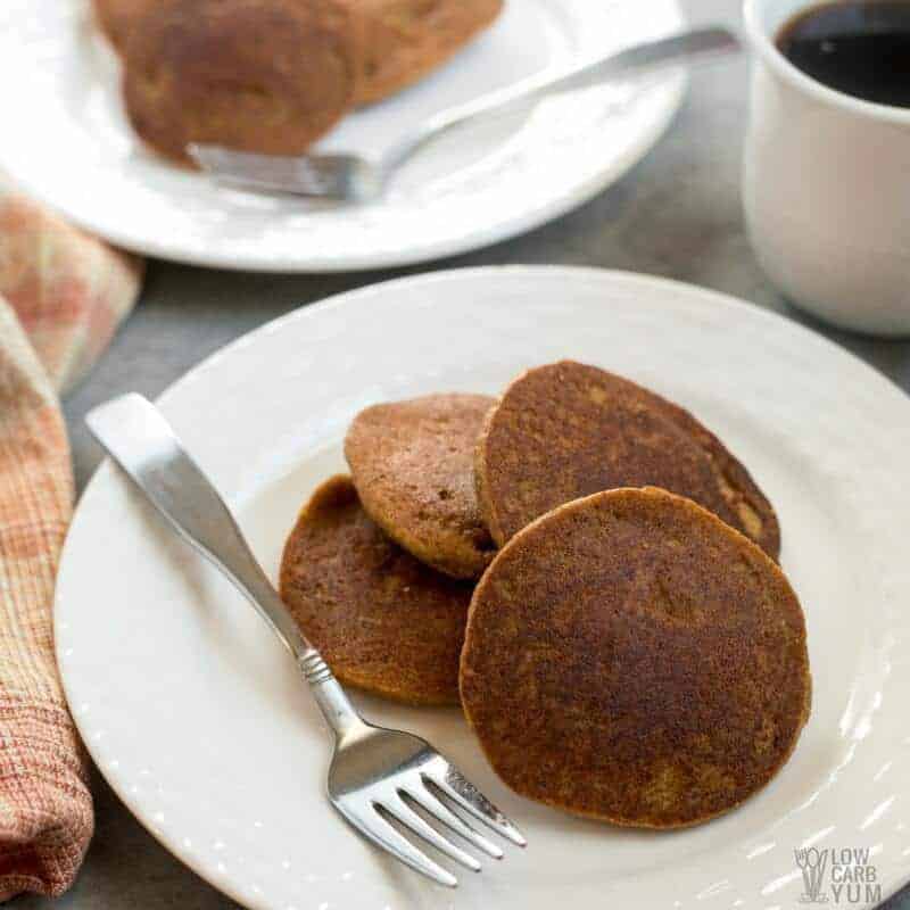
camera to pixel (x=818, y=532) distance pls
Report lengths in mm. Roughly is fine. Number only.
487
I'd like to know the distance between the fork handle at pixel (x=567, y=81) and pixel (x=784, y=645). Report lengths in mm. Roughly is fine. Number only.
265
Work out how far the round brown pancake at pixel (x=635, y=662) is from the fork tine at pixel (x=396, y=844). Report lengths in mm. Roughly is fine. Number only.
64
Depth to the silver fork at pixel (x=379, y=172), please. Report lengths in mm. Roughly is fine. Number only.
610
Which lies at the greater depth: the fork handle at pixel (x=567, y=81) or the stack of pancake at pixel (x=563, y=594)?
fork handle
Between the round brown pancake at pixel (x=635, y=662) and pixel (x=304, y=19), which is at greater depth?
pixel (x=304, y=19)
